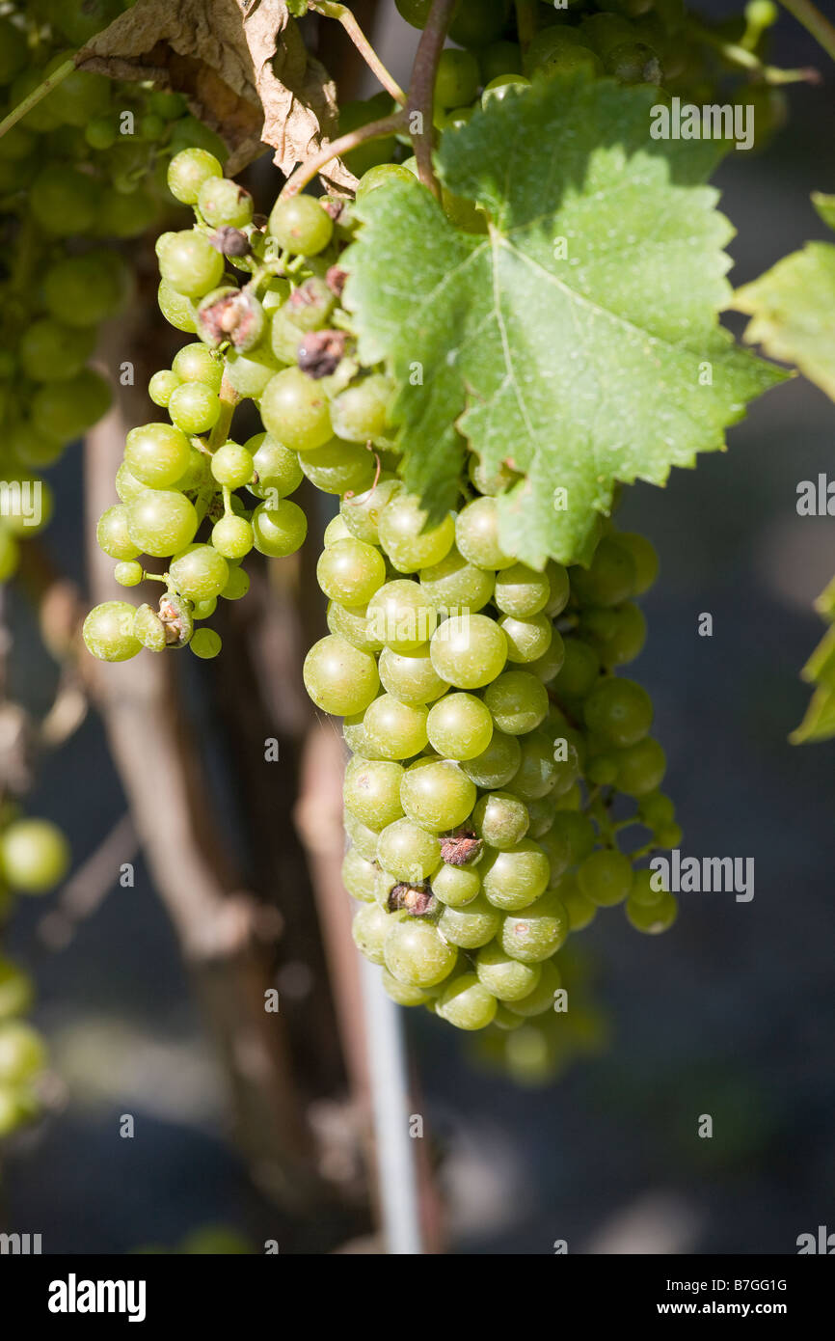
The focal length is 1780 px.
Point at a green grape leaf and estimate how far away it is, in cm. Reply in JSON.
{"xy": [555, 310], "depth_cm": 29.4}
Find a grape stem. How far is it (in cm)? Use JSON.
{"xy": [751, 58], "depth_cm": 38.5}
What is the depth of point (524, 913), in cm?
33.1
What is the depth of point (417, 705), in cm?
32.1
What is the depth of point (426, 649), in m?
0.315
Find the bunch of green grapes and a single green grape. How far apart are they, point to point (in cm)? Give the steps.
Bunch of green grapes: pixel (406, 618), depth: about 31.0 cm
Single green grape: pixel (339, 676), depth: about 32.2 cm
Offset across the image: about 1.6 cm
Depth offset = 32.2 - 31.0 = 1.2 cm
Total distance = sqrt(offset across the image^2 + depth offset^2) = sqrt(1.6^2 + 1.2^2) = 2.0 cm
